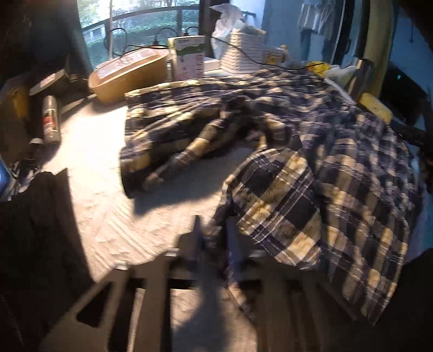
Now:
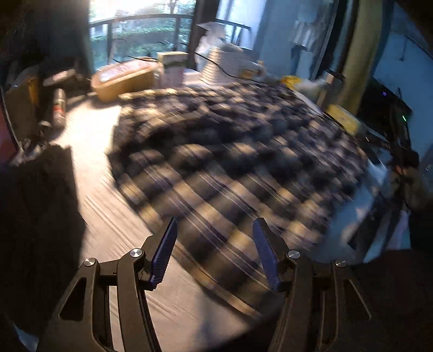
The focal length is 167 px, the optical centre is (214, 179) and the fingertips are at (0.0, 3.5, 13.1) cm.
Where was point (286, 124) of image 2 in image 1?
[339, 120]
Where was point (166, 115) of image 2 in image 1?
[191, 113]
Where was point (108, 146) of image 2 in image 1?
[116, 158]
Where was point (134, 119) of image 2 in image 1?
[147, 121]
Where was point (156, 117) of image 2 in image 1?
[177, 116]
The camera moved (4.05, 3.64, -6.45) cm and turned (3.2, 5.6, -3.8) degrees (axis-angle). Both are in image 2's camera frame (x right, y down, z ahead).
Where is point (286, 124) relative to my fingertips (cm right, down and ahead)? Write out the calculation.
Same point in image 1: (339, 120)
Lens distortion: too large to triangulate
Estimated depth ≈ 28.8 cm
Right of the camera ≈ 13.8 cm
Down from the camera ≈ -10.5 cm
From the fingertips = (right, down, depth) - fingertips = (13.8, -10.5, 28.8) - (0.0, 3.5, 13.1) = (13.8, -14.0, 15.7) cm
Would closing now pinch that exact spot? no
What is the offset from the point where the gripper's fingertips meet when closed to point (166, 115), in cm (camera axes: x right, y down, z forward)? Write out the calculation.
Same point in image 1: (191, 113)
Lens distortion: too large to triangulate
Estimated depth ≈ 23.6 cm
Right of the camera ≈ -7.4 cm
Down from the camera ≈ -9.8 cm
From the fingertips = (right, down, depth) - fingertips = (-7.4, -9.8, 23.6) - (0.0, 3.5, 13.1) = (-7.4, -13.3, 10.5) cm
Would closing now pinch that exact spot? no
